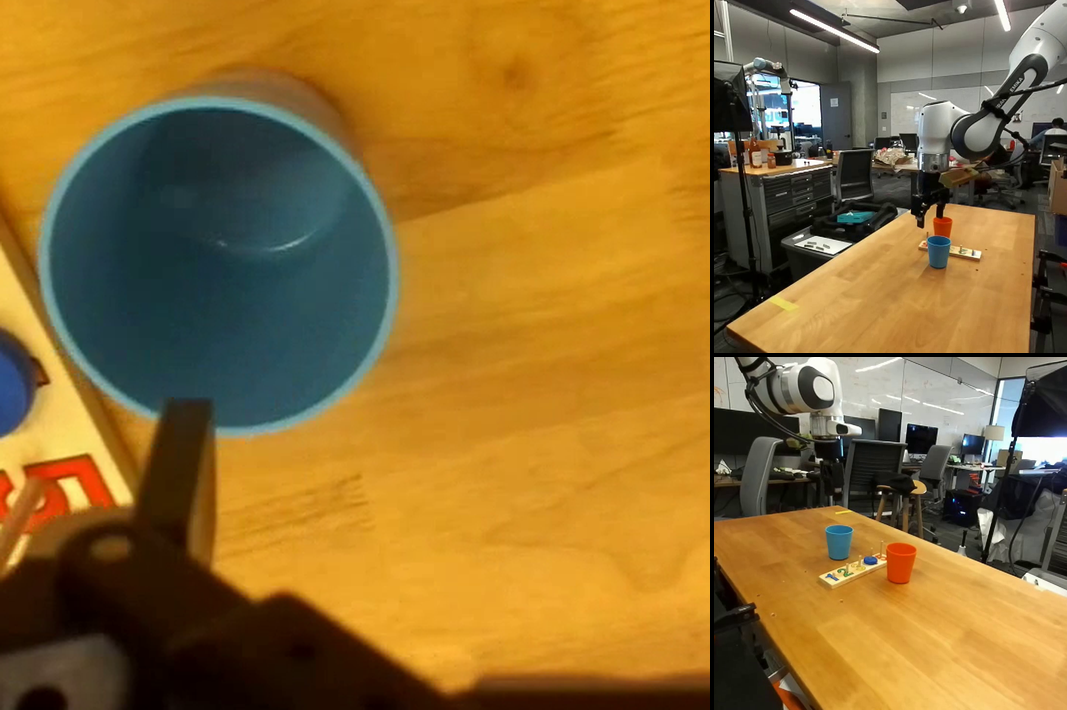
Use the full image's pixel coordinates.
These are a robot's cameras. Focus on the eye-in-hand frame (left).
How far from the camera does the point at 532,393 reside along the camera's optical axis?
1.094 feet

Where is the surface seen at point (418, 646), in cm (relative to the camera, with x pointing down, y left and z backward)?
(10.0, -2.2, -37.8)

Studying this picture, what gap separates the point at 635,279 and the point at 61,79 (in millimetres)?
173

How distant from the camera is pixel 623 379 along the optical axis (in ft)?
1.085

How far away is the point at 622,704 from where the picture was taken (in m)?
0.096

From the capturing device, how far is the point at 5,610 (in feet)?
0.364

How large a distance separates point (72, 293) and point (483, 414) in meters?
0.140

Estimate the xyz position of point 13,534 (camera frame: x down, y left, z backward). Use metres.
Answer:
(0.053, 0.101, -0.317)

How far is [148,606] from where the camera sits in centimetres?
10.4

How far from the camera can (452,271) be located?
1.038ft

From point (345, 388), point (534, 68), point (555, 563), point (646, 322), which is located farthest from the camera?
point (555, 563)

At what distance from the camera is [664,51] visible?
0.287 metres

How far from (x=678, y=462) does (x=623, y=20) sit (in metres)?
0.138

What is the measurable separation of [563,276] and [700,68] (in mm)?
68

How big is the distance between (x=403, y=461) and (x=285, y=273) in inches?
3.06

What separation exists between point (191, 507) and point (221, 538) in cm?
24.0

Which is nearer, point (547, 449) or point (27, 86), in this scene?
point (27, 86)

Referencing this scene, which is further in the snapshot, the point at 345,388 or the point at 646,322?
the point at 646,322

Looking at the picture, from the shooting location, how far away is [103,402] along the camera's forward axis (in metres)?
0.339

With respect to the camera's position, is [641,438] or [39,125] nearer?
[39,125]

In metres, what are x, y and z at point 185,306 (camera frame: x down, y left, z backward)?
(-0.013, 0.046, -0.289)

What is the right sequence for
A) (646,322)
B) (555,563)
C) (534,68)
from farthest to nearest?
1. (555,563)
2. (646,322)
3. (534,68)

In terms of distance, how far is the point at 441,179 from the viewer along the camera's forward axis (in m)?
0.304
